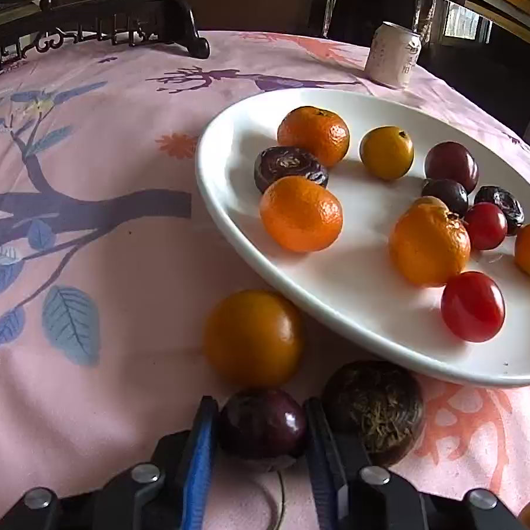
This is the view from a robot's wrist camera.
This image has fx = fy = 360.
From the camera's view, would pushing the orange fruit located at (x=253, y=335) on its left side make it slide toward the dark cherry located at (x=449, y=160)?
Yes.
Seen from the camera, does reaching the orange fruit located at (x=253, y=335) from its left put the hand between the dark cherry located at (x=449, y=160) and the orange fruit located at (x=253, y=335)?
No.
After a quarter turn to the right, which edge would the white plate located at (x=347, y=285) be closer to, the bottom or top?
Bottom.
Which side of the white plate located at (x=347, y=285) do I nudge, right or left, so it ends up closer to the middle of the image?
Right.
